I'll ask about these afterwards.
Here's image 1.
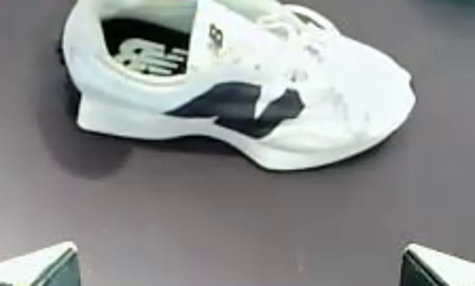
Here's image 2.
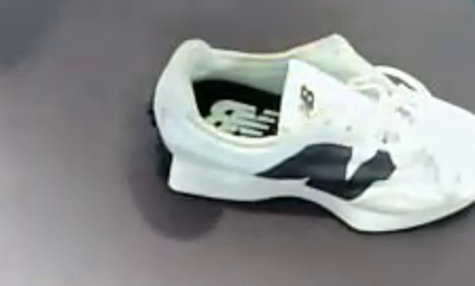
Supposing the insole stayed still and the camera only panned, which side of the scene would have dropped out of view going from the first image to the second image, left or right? Right
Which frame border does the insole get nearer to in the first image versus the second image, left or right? Left
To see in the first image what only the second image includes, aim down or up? Up
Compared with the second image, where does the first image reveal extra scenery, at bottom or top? Bottom
